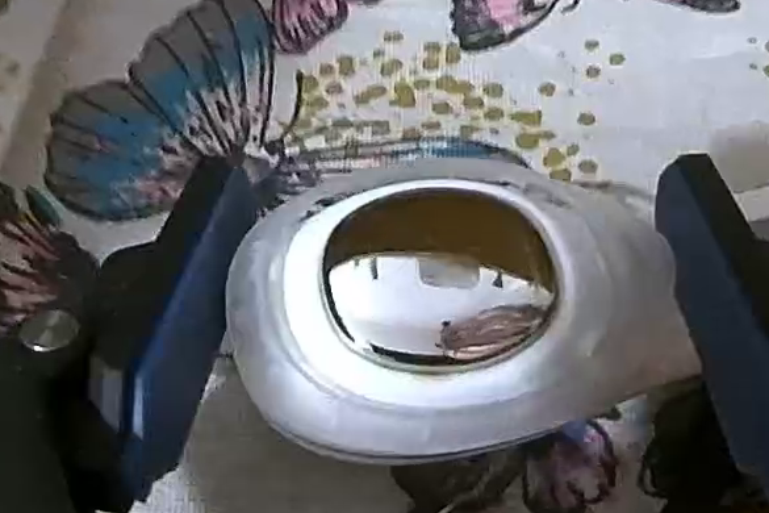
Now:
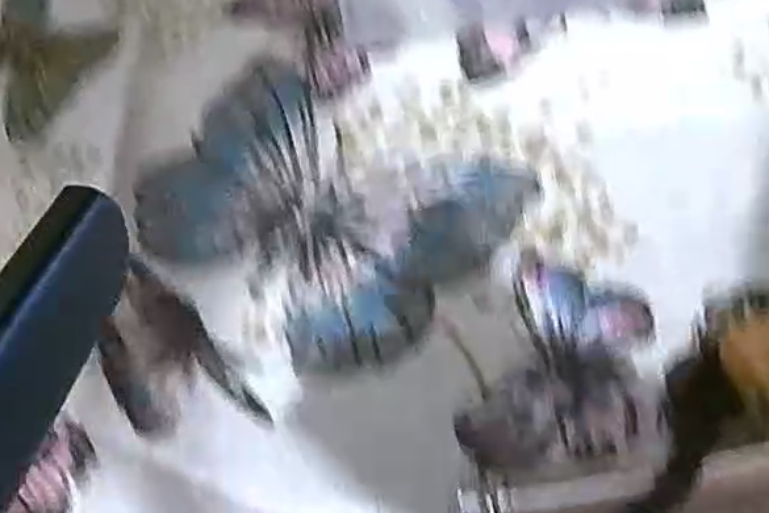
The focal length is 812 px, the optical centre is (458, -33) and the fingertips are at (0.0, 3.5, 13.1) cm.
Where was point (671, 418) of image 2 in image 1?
[658, 476]
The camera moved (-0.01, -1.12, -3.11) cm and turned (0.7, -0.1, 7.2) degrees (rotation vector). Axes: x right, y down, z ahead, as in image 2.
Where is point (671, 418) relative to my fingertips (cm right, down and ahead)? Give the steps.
Same point in image 1: (658, 476)
Lens distortion: too large to triangulate
Depth ≈ 14.4 cm
Right of the camera ≈ 4.4 cm
Down from the camera ≈ 9.3 cm
Offset = (right, down, depth) - fingertips = (4.4, 9.3, 14.4) - (0.0, 3.5, 13.1) = (4.4, 5.8, 1.3) cm
If I closed now, would that point be between the fingertips? no
